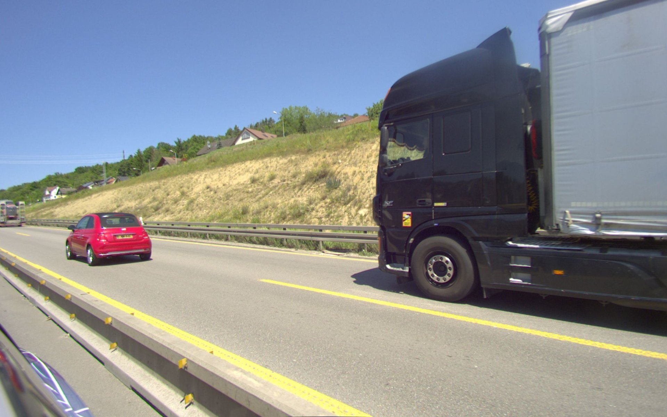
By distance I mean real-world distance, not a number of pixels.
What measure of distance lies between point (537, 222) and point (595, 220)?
2.00ft

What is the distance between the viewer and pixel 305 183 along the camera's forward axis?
23.9 metres

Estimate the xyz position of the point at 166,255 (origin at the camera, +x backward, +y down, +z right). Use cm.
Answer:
(-962, 131, -449)

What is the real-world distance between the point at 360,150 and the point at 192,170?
1056 inches

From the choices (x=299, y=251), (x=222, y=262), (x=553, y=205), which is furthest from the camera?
(x=299, y=251)

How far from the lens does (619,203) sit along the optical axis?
14.5 ft

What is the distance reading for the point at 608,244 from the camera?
4297 millimetres

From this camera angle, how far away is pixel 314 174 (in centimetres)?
2361

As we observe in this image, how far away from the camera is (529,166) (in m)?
4.71

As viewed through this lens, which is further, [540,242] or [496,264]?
[496,264]

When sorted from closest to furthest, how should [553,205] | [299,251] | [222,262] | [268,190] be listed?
[553,205] < [222,262] < [299,251] < [268,190]

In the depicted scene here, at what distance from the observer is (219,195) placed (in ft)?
98.4

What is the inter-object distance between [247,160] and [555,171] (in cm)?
3434

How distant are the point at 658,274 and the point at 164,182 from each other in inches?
1906

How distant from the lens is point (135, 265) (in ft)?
31.9

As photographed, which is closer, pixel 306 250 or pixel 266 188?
pixel 306 250

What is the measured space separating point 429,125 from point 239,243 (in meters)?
12.0

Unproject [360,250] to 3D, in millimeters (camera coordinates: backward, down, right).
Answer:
(-11403, 1366, 1058)

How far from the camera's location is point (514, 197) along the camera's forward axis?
479 cm

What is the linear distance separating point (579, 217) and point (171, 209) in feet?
110

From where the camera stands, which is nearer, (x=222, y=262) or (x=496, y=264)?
(x=496, y=264)

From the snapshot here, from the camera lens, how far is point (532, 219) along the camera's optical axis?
4.67 m

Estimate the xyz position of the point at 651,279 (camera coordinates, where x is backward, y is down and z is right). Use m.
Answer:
(-3.94, 0.80, 3.66)
